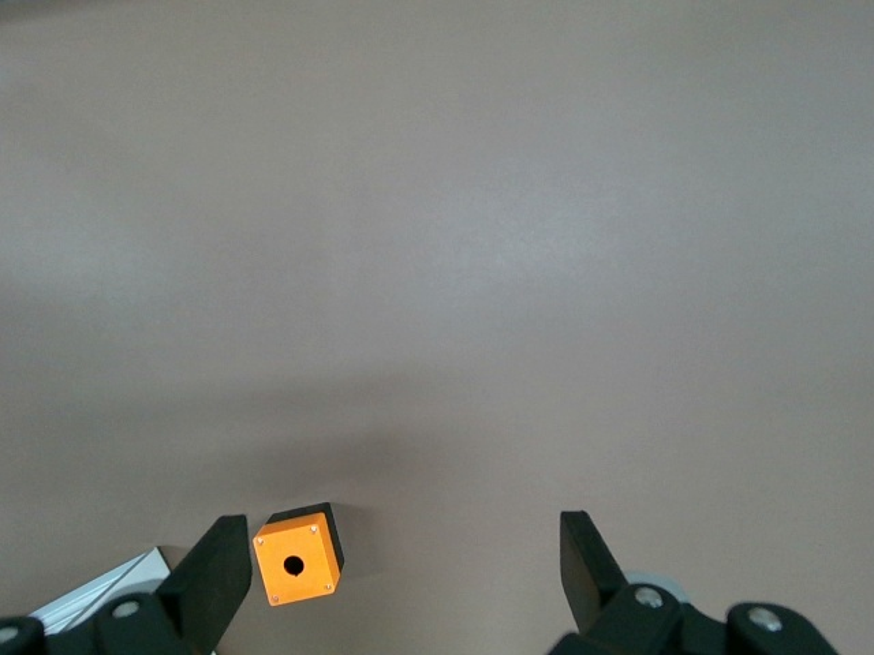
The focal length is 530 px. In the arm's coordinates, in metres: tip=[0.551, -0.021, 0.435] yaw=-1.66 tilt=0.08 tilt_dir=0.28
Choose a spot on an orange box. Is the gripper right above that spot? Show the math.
Orange box: at (298, 553)
Spot straight below the gripper: (438, 364)
Offset right in the picture ≈ -0.147 m
Offset up in the picture ≈ -0.192 m
Picture right, in the arm's axes = (cos(yaw), sin(yaw)) = (cos(-1.66), sin(-1.66)) = (-0.089, -0.996)
Picture up, in the arm's axes = (-sin(yaw), cos(yaw)) = (0.996, -0.089)
Move = offset right × picture right + offset up × picture up = -0.147 × (-0.089, -0.996) + (-0.192) × (0.996, -0.089) = (-0.178, 0.163) m
Target = tip + move = (0.551, -0.021) + (-0.178, 0.163) = (0.373, 0.142) m
Distance to move = √((-0.178)² + 0.163²) = 0.241 m
Lined up (within 0.02 m)? 0.241 ≥ 0.02, so no
